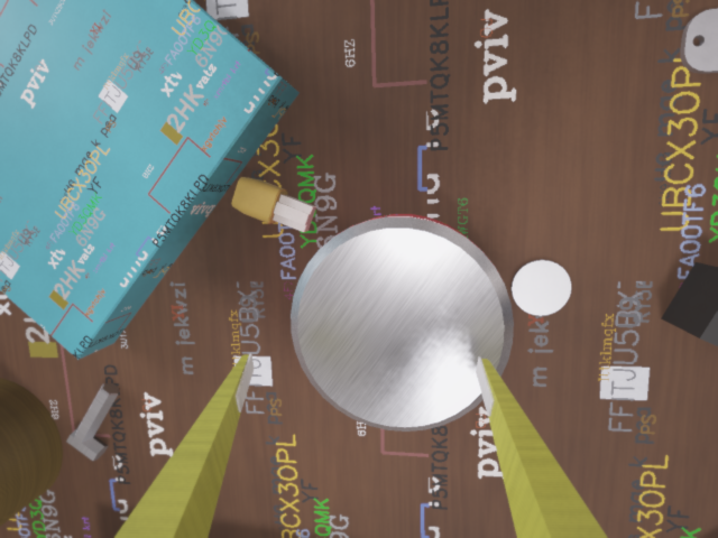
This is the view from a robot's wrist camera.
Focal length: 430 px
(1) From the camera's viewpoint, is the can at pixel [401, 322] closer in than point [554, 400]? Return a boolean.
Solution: True
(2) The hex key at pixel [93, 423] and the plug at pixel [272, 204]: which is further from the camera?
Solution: The hex key.
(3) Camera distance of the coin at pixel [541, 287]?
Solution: About 18.3 cm.
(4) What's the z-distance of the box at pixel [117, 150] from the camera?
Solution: About 17.8 cm.
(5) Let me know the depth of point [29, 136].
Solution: About 18.3 cm.
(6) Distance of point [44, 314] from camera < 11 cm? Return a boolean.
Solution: False
